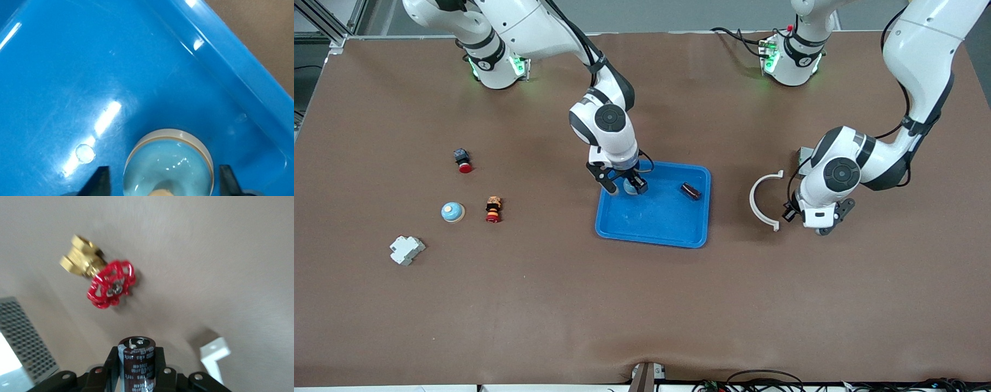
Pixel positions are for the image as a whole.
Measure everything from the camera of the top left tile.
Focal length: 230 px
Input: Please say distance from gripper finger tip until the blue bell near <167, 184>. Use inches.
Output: 1.0
